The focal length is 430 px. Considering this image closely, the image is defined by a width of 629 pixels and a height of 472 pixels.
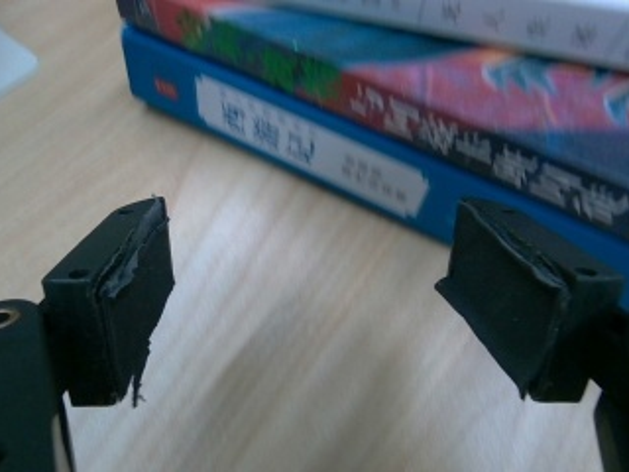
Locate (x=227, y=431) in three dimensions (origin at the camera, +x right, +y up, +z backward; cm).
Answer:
(-2.4, -5.2, -11.2)

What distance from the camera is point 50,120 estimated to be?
0.17m

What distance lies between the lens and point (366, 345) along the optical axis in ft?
0.41

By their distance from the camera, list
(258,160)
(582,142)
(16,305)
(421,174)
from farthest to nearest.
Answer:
(258,160)
(421,174)
(582,142)
(16,305)

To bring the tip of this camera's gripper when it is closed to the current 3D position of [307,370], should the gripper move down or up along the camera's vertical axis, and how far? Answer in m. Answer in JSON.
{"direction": "down", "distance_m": 0.036}

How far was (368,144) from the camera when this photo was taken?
0.408ft

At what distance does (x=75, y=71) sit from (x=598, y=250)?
207 millimetres

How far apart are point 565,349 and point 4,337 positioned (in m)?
0.08

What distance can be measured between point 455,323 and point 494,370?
0.052 feet

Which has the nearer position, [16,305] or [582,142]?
[16,305]

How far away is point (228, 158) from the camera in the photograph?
0.522ft

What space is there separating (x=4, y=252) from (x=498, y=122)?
0.16 metres

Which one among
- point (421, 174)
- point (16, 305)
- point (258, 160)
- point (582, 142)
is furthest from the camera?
point (258, 160)

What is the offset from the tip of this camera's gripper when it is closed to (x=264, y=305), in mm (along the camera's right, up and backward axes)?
(-17, -19, -18)

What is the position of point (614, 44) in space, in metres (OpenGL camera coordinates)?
(0.071, 0.046, -0.107)

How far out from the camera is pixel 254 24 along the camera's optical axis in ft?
0.40

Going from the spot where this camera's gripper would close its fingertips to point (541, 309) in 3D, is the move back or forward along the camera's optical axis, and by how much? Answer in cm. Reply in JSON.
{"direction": "back", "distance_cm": 4.8}

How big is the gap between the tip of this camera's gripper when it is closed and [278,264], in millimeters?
29

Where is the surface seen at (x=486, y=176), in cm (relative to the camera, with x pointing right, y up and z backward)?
(4.4, 1.5, -11.2)

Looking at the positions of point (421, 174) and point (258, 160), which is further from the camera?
point (258, 160)

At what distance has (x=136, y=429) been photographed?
112 mm

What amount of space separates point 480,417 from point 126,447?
0.09 meters

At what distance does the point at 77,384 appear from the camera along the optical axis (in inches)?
2.61

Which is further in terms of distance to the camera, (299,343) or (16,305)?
(299,343)

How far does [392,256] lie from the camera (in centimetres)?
13.9

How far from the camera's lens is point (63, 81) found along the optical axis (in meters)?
0.18
